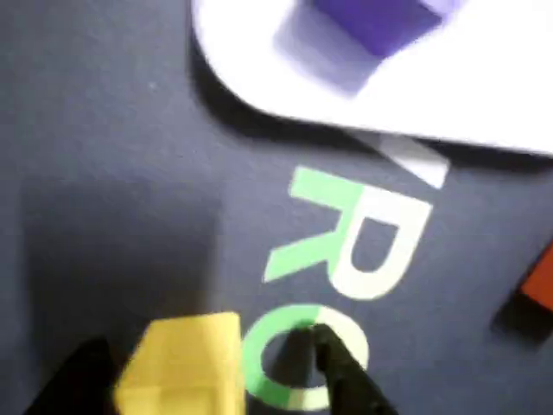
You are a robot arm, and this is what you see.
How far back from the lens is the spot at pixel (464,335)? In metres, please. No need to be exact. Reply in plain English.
Maybe 0.10 m.
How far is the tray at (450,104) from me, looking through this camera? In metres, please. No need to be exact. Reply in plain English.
Depth: 0.08 m.
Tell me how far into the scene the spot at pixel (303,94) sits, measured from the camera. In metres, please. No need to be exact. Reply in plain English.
0.07 m, roughly.
